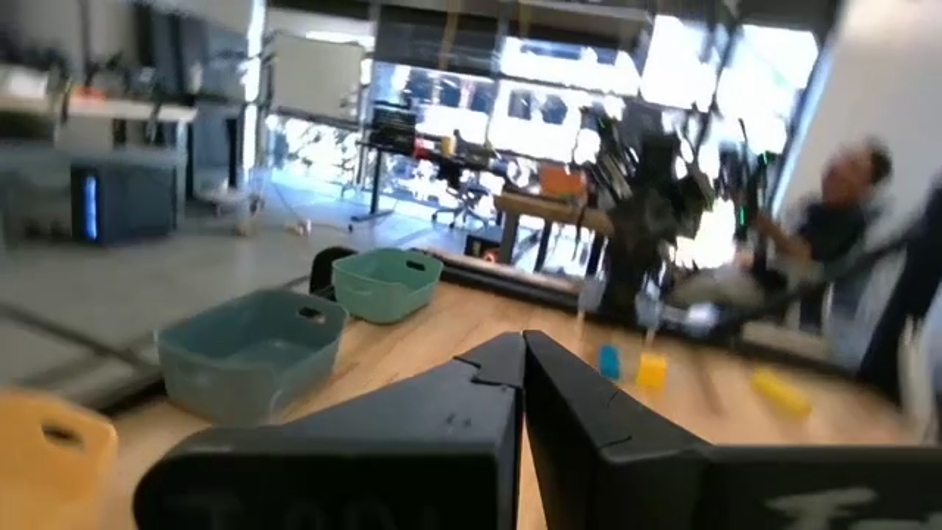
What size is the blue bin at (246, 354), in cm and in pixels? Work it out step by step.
Physical span ≈ 15.8 cm
Opposite edges: (167, 393), (344, 323)
Apparent span = √((344 - 167)² + (393 - 323)²) = 190 px
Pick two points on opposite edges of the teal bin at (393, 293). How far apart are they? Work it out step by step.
Physical span ≈ 13.4 cm
Opposite edges: (334, 286), (434, 286)
Apparent span = 434 - 334 = 100 px
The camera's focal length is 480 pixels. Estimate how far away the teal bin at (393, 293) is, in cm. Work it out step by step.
Distance from the camera = focal length · physical span / apparent span = 480 · 13.4 / 100 = 64.3 cm
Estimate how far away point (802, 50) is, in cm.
359.5
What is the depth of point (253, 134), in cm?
442.4
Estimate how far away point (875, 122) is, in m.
3.430
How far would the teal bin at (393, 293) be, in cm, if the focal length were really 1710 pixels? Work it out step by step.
Distance from the camera = focal length · physical span / apparent span = 1710 · 13.4 / 100 = 229.1 cm
